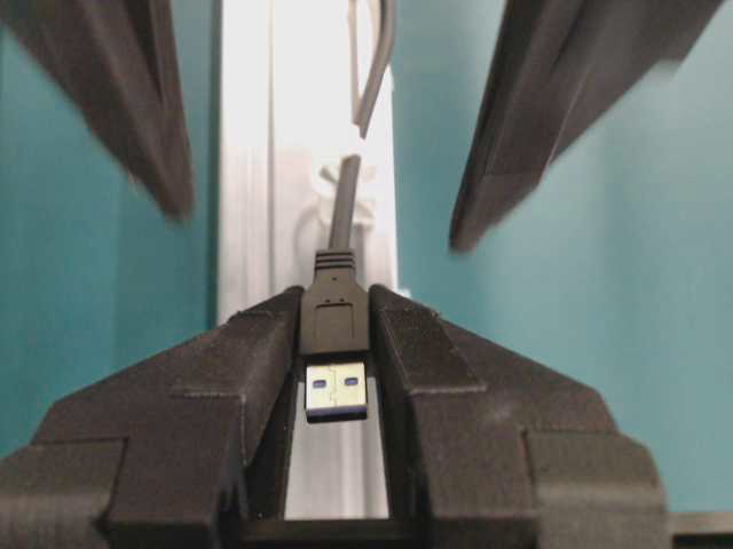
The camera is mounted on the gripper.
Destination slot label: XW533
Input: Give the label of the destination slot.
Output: XW533
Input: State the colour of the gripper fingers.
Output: The gripper fingers are black.
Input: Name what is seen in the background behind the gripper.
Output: A vertical metal rail against teal panels
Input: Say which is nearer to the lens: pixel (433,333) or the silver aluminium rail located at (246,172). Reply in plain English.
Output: Pixel (433,333) is nearer the lens.
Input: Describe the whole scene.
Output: Black gripper fingers hold a dark cable by its USB plug, with the metal end pointing down. Behind it, a pale metal rail runs vertically against a teal background. Two more dark, blurry pointed parts reach in from the top of the view.
